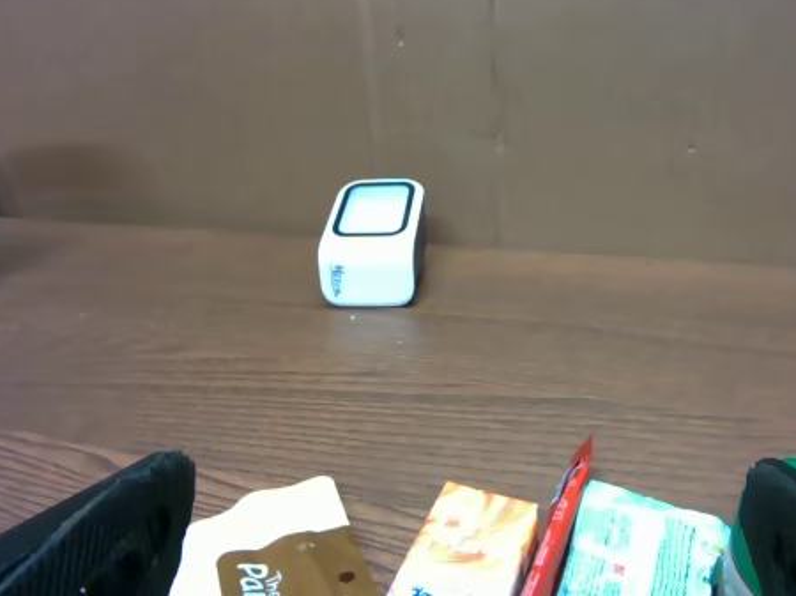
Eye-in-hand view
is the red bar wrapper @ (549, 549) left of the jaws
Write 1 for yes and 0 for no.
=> 0
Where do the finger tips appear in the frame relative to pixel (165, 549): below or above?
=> In the frame, the finger tips are above pixel (165, 549).
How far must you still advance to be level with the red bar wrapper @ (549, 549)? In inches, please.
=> Looks like 4.5in.
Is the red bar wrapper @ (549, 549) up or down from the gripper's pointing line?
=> Go down.
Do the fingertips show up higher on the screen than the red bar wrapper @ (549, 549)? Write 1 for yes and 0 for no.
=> 1.
